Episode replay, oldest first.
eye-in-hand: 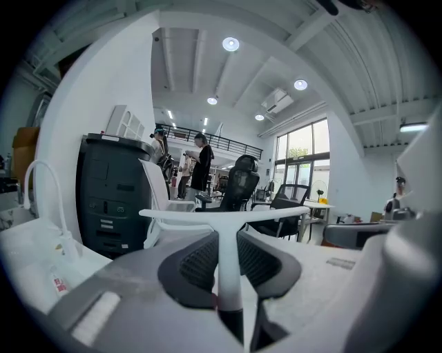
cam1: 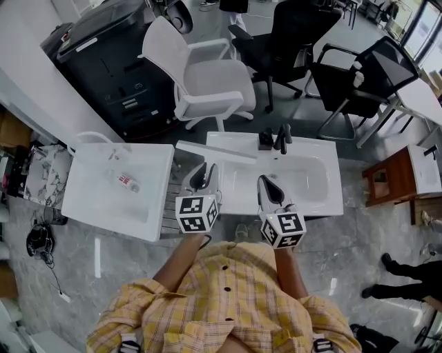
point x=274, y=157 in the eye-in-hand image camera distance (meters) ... 5.64
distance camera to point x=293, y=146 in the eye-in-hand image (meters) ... 4.76
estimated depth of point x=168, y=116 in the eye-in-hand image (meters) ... 5.16
